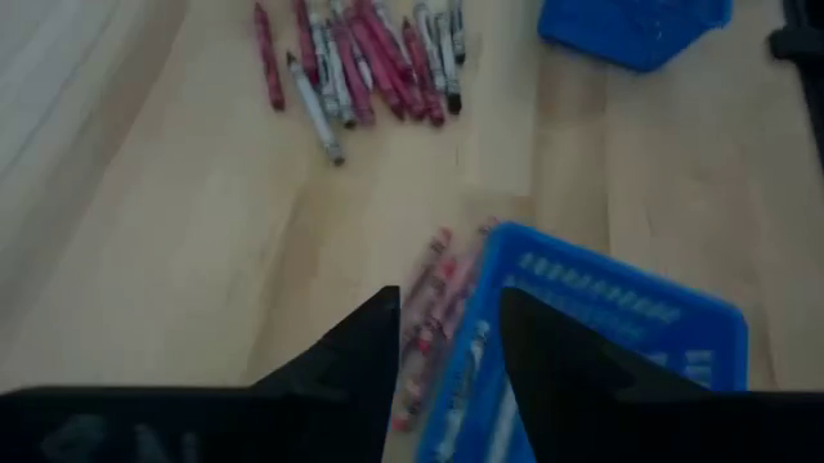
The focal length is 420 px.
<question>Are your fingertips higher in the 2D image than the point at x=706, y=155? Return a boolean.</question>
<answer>False.</answer>
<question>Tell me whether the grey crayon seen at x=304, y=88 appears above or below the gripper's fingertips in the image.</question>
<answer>Above.</answer>
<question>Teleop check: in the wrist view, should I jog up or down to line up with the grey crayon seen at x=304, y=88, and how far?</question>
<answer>0.053 m up.</answer>
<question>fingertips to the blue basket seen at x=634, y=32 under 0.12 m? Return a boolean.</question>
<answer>False</answer>
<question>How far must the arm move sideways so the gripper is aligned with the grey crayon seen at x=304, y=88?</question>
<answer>0.080 m left.</answer>
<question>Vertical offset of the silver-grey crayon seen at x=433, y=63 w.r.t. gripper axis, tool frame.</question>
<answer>0.068 m up.</answer>
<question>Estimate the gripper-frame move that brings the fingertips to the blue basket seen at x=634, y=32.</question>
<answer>0.132 m right, then 0.088 m up, then 0.202 m forward.</answer>
